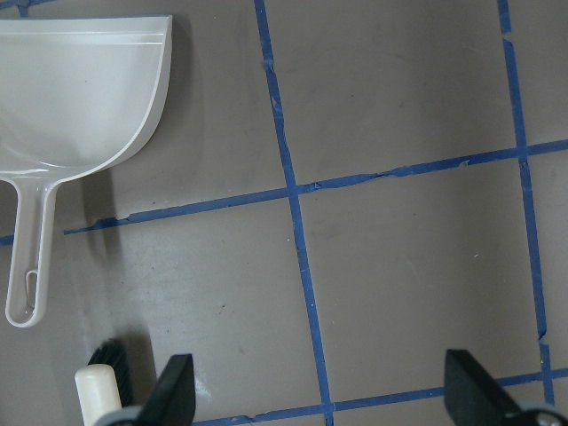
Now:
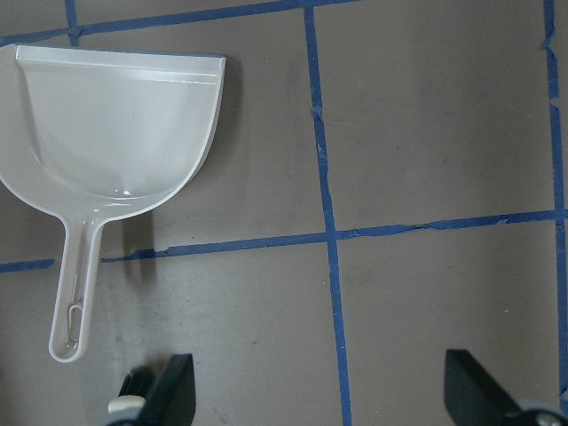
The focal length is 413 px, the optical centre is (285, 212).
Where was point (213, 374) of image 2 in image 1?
[184, 342]
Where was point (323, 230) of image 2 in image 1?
[284, 185]
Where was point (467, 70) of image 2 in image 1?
[416, 11]
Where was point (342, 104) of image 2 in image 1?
[293, 55]
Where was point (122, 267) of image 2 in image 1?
[85, 238]
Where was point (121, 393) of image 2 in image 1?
[89, 363]
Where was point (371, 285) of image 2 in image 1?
[337, 238]
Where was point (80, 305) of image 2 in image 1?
[36, 270]
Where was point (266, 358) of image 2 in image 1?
[236, 321]
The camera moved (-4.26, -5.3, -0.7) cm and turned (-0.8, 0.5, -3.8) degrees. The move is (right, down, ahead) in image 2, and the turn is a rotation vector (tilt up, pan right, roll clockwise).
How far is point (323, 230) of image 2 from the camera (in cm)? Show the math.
In image 1: (284, 185)
Lens distortion: small
Corrected for the turn = (284, 185) rotated by (0.8, -0.5, 3.8) degrees = (282, 179)
Shift in y = 179 - 230 = -51 px
Pixels from centre = 179 - 212 = -33 px
Depth = (focal length × move down - pixels from centre × move ahead) / shift = (413 × (-5.3) - (-33) × (-0.7)) / (-51) = (-2188.9 - 23.1) / (-51) = -2212 / (-51) = 43.4 cm
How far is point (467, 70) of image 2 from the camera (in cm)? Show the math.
In image 1: (416, 11)
Lens distortion: small
Corrected for the turn = (416, 11) rotated by (0.8, -0.5, 3.8) degrees = (426, 13)
Shift in y = 13 - 70 = -57 px
Pixels from centre = 13 - 212 = -199 px
Depth = (focal length × move down - pixels from centre × move ahead) / shift = (413 × (-5.3) - (-199) × (-0.7)) / (-57) = (-2188.9 - 139.3) / (-57) = -2328.2 / (-57) = 40.8 cm
